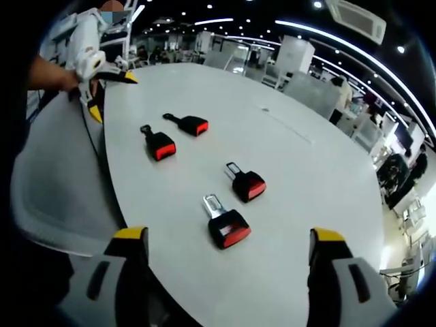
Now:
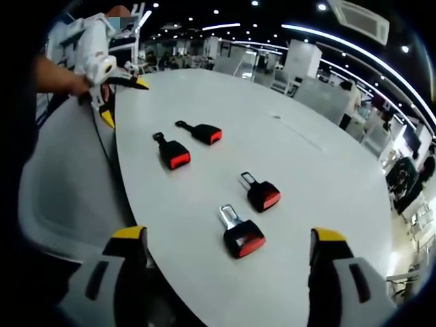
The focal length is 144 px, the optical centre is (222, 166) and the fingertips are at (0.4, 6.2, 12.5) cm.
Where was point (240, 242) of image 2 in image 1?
[224, 232]
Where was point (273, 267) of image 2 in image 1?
[260, 258]
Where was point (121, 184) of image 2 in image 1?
[108, 177]
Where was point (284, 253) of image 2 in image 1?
[271, 244]
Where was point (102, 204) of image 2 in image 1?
[90, 196]
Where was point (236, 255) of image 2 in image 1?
[220, 246]
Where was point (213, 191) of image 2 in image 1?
[198, 181]
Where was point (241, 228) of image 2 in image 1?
[225, 218]
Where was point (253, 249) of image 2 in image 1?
[238, 239]
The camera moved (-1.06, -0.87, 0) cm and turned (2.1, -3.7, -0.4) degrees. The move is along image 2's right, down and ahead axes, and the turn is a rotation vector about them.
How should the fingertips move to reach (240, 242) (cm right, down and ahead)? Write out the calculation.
Match in image 1: (224, 232)
Lens distortion: small
Without the rotation = (224, 232) rotated by (-2.1, 3.7, 0.4) degrees = (233, 239)
Shift in x = 233 - 240 = -7 px, too small to triangulate
Estimated depth ~ 18.0 cm
Right of the camera ~ 2.5 cm
Down from the camera ~ 10.5 cm
From the fingertips = (right, down, depth) - fingertips = (2.5, 10.5, 18.0) - (0.4, 6.2, 12.5) = (2.1, 4.3, 5.5) cm
Would closing now pinch that exact spot? no
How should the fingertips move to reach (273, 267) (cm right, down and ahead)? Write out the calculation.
Match in image 1: (260, 258)
Lens distortion: too large to triangulate
Estimated depth ~ 17.2 cm
Right of the camera ~ 7.8 cm
Down from the camera ~ 15.4 cm
From the fingertips = (right, down, depth) - fingertips = (7.8, 15.4, 17.2) - (0.4, 6.2, 12.5) = (7.4, 9.2, 4.7) cm
Would closing now pinch that exact spot? no
